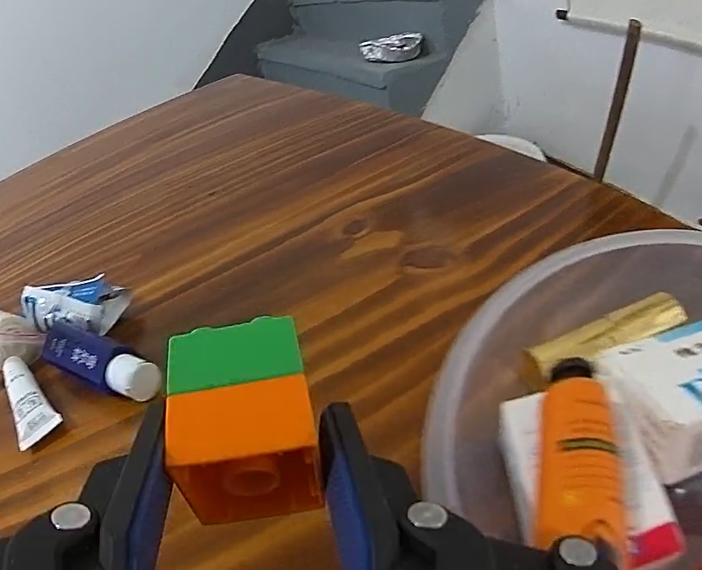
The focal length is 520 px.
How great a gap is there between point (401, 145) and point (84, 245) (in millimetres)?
294

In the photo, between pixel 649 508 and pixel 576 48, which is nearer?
pixel 649 508

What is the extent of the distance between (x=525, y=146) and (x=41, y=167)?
119.5cm

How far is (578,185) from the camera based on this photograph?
0.337 meters

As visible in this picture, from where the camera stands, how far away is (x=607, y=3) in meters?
0.974

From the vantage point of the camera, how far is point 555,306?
0.725 feet

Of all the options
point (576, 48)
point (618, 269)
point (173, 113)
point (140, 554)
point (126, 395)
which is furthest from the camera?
point (576, 48)

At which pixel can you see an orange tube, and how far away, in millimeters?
(577, 453), 131 millimeters

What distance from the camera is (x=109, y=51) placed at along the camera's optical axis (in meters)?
1.602

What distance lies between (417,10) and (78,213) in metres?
1.193

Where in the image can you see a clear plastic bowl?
[476, 335]

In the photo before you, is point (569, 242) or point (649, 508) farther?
point (569, 242)

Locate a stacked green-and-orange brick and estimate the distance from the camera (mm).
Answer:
(240,419), 103 mm

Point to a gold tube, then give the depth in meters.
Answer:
[607, 331], 0.201 meters

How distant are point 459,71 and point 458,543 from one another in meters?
1.468

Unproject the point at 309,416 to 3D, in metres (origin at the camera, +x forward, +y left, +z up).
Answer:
(0.103, 0.008, -0.027)

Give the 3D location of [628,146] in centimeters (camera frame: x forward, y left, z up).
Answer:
(114.8, -71.8, 34.0)

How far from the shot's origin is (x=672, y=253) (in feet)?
0.724

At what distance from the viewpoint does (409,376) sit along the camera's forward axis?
0.235 m

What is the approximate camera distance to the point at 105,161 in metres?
0.604

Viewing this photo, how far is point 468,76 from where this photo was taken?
4.531 feet
